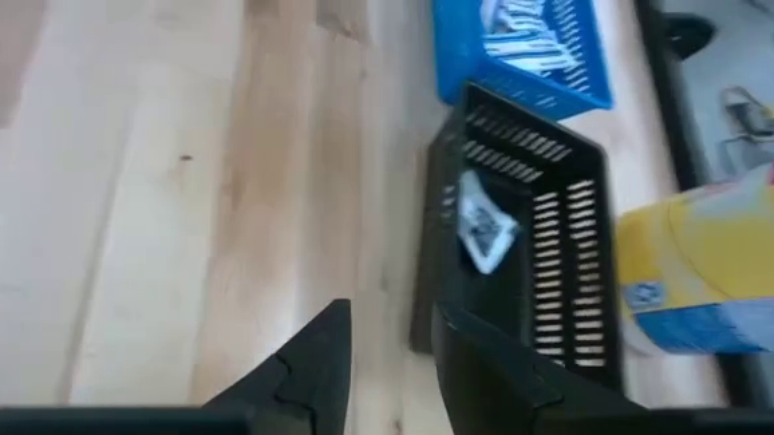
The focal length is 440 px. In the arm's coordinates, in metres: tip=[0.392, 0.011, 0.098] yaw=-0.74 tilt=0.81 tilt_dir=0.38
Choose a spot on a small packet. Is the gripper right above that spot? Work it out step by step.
Small packet: at (486, 225)
Where the gripper would land: (276, 356)
Offset right in the image ≈ 0.126 m
Offset up in the image ≈ 0.084 m
Image right, in the arm's axes = (cos(yaw), sin(yaw)) = (cos(-0.74), sin(-0.74)) = (0.738, -0.674)
Image up, in the arm's axes = (-sin(yaw), cos(yaw)) = (0.674, 0.738)
Move = offset right × image right + offset up × image up = 0.126 × (0.738, -0.674) + 0.084 × (0.674, 0.738) = (0.150, -0.023) m
New position = tip + move = (0.392, 0.011) + (0.150, -0.023) = (0.542, -0.012) m
Length of the move = √(0.150² + (-0.023)²) = 0.152 m
Lined up (within 0.02 m)? 0.152 ≥ 0.02, so no
